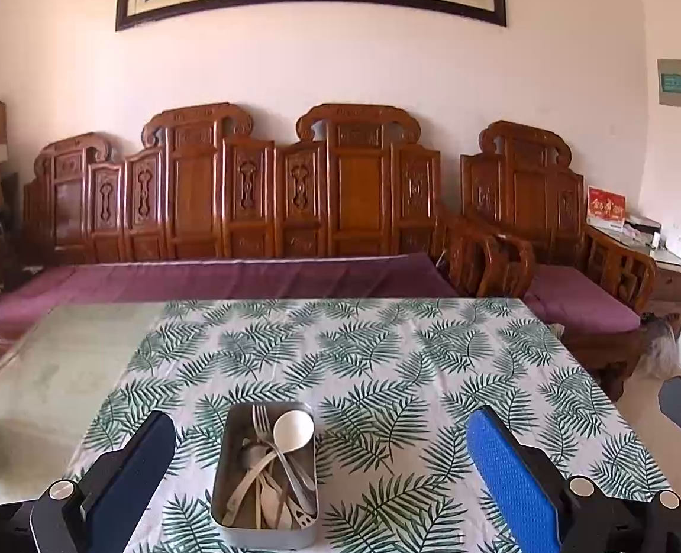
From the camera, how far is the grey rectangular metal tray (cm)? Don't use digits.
Thirty-one centimetres
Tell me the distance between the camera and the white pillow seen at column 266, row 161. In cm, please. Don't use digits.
Not in frame
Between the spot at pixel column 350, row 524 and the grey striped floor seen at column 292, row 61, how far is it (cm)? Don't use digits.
Not in view
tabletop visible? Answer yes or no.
Yes
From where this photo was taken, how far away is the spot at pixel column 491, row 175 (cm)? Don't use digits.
One hundred fifty-one centimetres
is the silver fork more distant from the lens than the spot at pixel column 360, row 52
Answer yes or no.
No
